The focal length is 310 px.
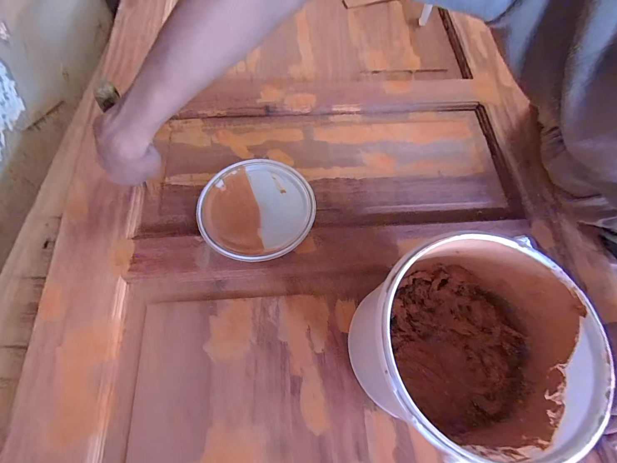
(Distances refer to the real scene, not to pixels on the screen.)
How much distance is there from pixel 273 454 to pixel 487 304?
300 millimetres

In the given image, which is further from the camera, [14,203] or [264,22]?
[14,203]

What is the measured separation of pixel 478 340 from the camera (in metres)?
0.331

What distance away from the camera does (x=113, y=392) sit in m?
0.377

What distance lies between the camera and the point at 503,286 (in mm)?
330

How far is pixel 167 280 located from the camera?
0.429m

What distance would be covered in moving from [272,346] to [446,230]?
0.306m

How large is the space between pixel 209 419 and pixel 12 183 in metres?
0.595

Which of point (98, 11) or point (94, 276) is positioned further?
point (98, 11)

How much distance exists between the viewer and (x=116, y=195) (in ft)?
1.496

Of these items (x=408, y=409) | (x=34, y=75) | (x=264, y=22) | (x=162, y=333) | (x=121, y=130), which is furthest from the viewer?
(x=34, y=75)

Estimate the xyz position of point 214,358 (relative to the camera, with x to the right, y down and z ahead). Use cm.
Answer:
(-12.1, 16.3, 39.3)

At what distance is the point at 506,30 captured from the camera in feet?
0.840

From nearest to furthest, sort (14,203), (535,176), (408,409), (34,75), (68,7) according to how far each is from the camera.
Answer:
(408,409)
(535,176)
(14,203)
(34,75)
(68,7)

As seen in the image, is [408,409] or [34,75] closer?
[408,409]

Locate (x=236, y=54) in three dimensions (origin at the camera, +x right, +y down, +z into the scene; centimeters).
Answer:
(-6.7, -16.5, 28.5)

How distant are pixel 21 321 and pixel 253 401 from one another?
0.357m

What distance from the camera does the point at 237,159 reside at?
1.699ft

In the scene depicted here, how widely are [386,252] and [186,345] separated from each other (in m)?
0.304

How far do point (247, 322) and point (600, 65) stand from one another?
430 millimetres

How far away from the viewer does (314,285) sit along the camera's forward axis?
0.436 meters

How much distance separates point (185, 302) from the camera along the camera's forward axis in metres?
0.422

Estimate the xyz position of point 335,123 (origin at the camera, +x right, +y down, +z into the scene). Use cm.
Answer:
(5.0, -19.9, 56.1)
